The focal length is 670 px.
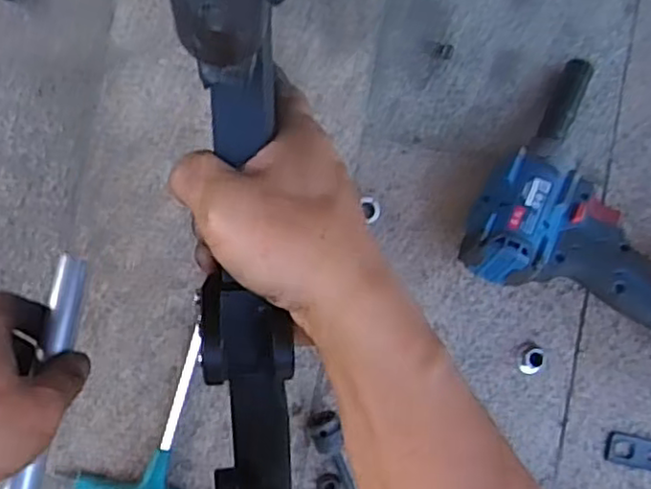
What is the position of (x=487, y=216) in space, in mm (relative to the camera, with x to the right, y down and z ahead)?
(113, -18, 476)

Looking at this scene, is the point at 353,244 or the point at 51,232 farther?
the point at 51,232

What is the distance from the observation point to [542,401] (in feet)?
1.735

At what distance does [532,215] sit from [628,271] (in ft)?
0.262

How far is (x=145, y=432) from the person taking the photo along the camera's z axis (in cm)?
48.7

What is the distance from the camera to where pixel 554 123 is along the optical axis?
0.529m

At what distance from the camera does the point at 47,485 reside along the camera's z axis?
475mm

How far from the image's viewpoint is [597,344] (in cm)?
53.9

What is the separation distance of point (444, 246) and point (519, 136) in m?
0.103

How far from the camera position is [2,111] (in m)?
0.497

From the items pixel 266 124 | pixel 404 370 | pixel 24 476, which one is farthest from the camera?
pixel 24 476

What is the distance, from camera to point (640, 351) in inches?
21.30

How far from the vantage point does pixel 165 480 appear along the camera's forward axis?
0.478 meters

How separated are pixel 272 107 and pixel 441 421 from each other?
14.4 centimetres

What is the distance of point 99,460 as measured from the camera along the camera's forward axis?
48.1 centimetres

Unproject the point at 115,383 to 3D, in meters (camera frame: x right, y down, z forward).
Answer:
(-0.157, 0.104, 0.490)

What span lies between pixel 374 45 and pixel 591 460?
37.0 cm

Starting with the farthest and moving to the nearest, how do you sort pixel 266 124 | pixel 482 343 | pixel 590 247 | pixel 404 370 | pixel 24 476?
pixel 482 343, pixel 590 247, pixel 24 476, pixel 266 124, pixel 404 370

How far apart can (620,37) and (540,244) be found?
0.210 meters

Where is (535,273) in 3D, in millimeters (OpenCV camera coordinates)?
(146, 22, 473)

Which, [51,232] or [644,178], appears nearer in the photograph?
[51,232]

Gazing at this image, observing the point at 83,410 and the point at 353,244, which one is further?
the point at 83,410

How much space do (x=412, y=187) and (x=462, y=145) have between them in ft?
0.172
